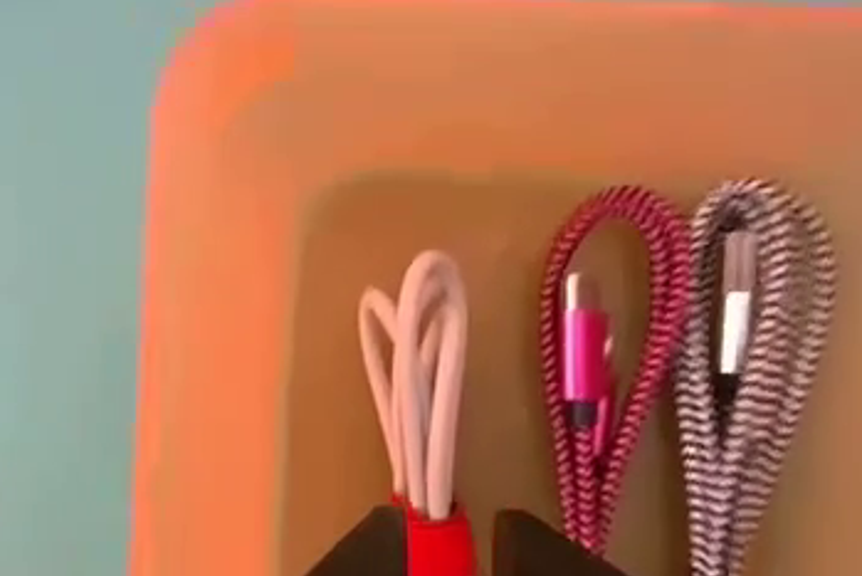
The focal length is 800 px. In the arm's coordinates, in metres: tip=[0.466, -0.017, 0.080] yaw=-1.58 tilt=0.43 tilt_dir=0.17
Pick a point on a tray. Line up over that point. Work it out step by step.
Tray: at (223, 320)
Where the gripper would land: (451, 511)
Offset right in the image ≈ -0.051 m
Offset up in the image ≈ 0.043 m
Image right, in the arm's axes = (cos(yaw), sin(yaw)) = (cos(-1.58), sin(-1.58)) = (-0.009, -1.000)
Image up, in the arm's axes = (-sin(yaw), cos(yaw)) = (1.000, -0.009)
Move = offset right · image right + offset up · image up = -0.051 · (-0.009, -1.000) + 0.043 · (1.000, -0.009) = (0.043, 0.051) m
Goal = tip + move = (0.466, -0.017) + (0.043, 0.051) = (0.509, 0.034) m
Length of the move = √(0.043² + 0.051²) = 0.067 m
Lined up before moving (within 0.02 m)? 0.067 ≥ 0.02, so no
